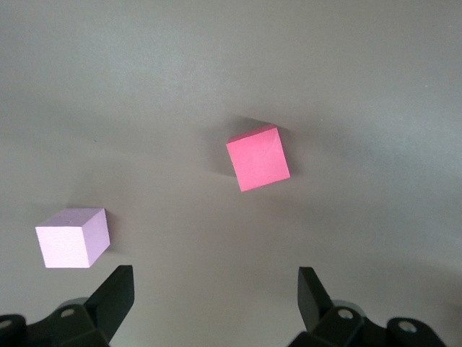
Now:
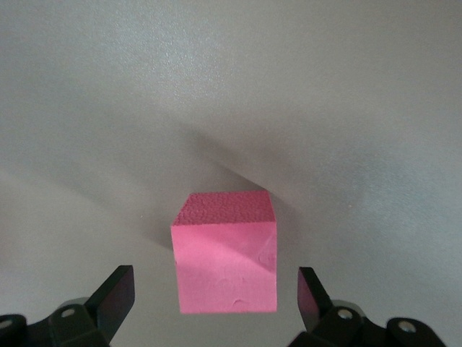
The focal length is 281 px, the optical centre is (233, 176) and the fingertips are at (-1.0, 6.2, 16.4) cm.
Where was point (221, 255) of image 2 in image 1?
[254, 153]
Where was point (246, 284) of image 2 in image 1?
[271, 166]
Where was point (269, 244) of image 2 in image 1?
[276, 141]
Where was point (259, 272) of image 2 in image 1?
[275, 157]
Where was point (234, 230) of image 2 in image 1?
[257, 138]
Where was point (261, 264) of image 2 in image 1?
[275, 153]
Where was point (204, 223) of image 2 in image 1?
[241, 138]
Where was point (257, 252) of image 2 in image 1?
[271, 147]
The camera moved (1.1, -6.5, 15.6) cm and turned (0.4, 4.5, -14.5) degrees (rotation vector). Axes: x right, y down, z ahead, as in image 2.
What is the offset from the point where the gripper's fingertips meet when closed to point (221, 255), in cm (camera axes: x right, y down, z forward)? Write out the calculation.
Same point in image 1: (254, 153)
Lens distortion: small
With the camera's turn undone = (254, 153) rotated by (-0.4, -4.5, 14.5) degrees = (237, 158)
Parallax in y = 158 - 255 = -97 px
Pixels from centre = 158 - 176 = -18 px
Depth = (focal length · move down - pixels from centre · move ahead) / parallax = (281 · (-6.5) - (-18) · 15.6) / (-97) = (-1826.5 - (-280.8)) / (-97) = -1545.7 / (-97) = 15.9 cm
Right of the camera = (x - centre x) · depth / focal length = (221 - 233) · 15.9 / 281 = -0.7 cm
Down from the camera = (y - centre y) · depth / focal length = (255 - 176) · 15.9 / 281 = 4.5 cm
From the fingertips = (right, down, depth) - fingertips = (-0.7, 4.5, 15.9) - (-1.0, 6.2, 16.4) = (0.3, -1.7, -0.5) cm
Between the fingers? maybe
